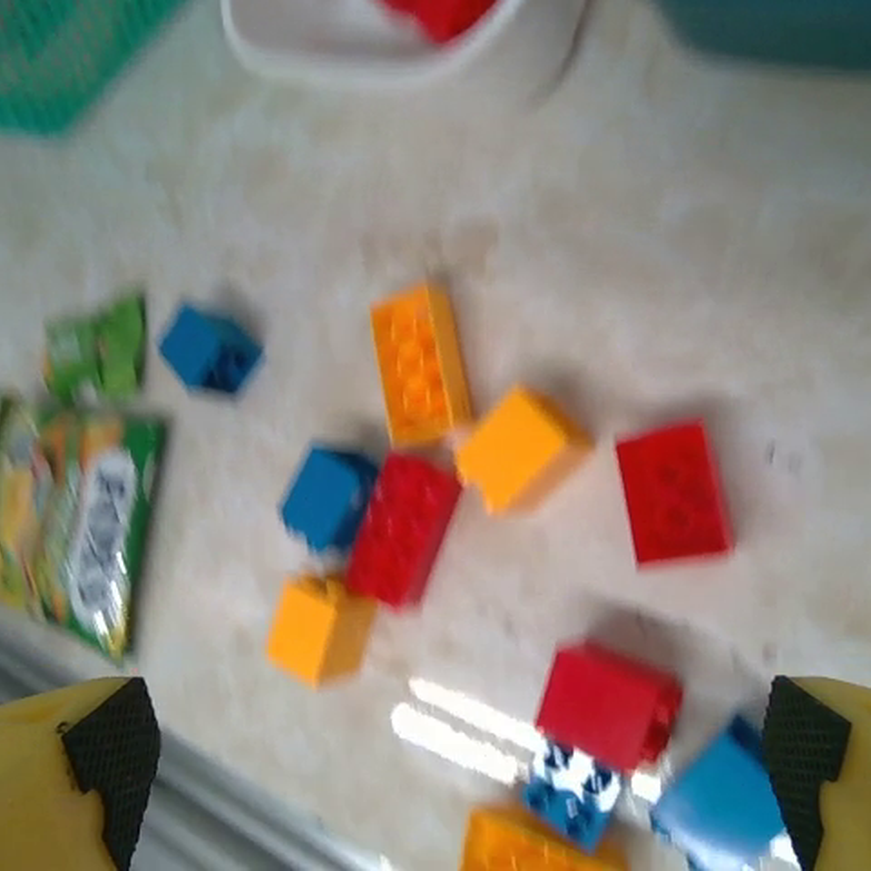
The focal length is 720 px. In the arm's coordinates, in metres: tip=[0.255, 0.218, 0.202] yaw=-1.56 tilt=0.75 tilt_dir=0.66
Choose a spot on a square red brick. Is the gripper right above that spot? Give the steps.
Square red brick: pixel (672, 490)
Going straight down, the gripper lands at: (717, 596)
Error right in the picture ≈ -0.010 m
Error up in the picture ≈ 0.037 m
Picture right, in the arm's axes = (cos(yaw), sin(yaw)) = (cos(-1.56), sin(-1.56)) = (0.011, -1.000)
Picture up, in the arm's axes = (-sin(yaw), cos(yaw)) = (1.000, 0.011)
Move = error right × picture right + error up × picture up = -0.010 × (0.011, -1.000) + 0.037 × (1.000, 0.011) = (0.037, 0.010) m
New position = tip + move = (0.255, 0.218) + (0.037, 0.010) = (0.292, 0.228) m
Length of the move = √(0.037² + 0.010²) = 0.038 m
Lined up (within 0.02 m)? 0.038 ≥ 0.02, so no
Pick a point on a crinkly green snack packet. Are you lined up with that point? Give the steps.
Crinkly green snack packet: pixel (68, 518)
Going straight down, the gripper lands at: (717, 596)
Error right in the picture ≈ -0.346 m
Error up in the picture ≈ 0.034 m
Picture right, in the arm's axes = (cos(yaw), sin(yaw)) = (cos(-1.56), sin(-1.56)) = (0.011, -1.000)
Picture up, in the arm's axes = (-sin(yaw), cos(yaw)) = (1.000, 0.011)
Move = error right × picture right + error up × picture up = -0.346 × (0.011, -1.000) + 0.034 × (1.000, 0.011) = (0.030, 0.346) m
New position = tip + move = (0.255, 0.218) + (0.030, 0.346) = (0.285, 0.564) m
Length of the move = √(0.030² + 0.346²) = 0.347 m
Lined up (within 0.02 m)? 0.347 ≥ 0.02, so no
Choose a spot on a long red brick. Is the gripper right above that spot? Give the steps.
Long red brick: pixel (403, 527)
Going straight down, the gripper lands at: (717, 596)
Error right in the picture ≈ -0.122 m
Error up in the picture ≈ 0.026 m
Picture right, in the arm's axes = (cos(yaw), sin(yaw)) = (cos(-1.56), sin(-1.56)) = (0.011, -1.000)
Picture up, in the arm's axes = (-sin(yaw), cos(yaw)) = (1.000, 0.011)
Move = error right × picture right + error up × picture up = -0.122 × (0.011, -1.000) + 0.026 × (1.000, 0.011) = (0.025, 0.122) m
New position = tip + move = (0.255, 0.218) + (0.025, 0.122) = (0.280, 0.340) m
Length of the move = √(0.025² + 0.122²) = 0.125 m
Lined up (within 0.02 m)? 0.125 ≥ 0.02, so no
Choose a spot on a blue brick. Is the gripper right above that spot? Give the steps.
Blue brick: pixel (327, 494)
Going straight down, the gripper lands at: (717, 596)
Error right in the picture ≈ -0.154 m
Error up in the picture ≈ 0.041 m
Picture right, in the arm's axes = (cos(yaw), sin(yaw)) = (cos(-1.56), sin(-1.56)) = (0.011, -1.000)
Picture up, in the arm's axes = (-sin(yaw), cos(yaw)) = (1.000, 0.011)
Move = error right × picture right + error up × picture up = -0.154 × (0.011, -1.000) + 0.041 × (1.000, 0.011) = (0.039, 0.154) m
New position = tip + move = (0.255, 0.218) + (0.039, 0.154) = (0.294, 0.372) m
Length of the move = √(0.039² + 0.154²) = 0.159 m
Lined up (within 0.02 m)? 0.159 ≥ 0.02, so no
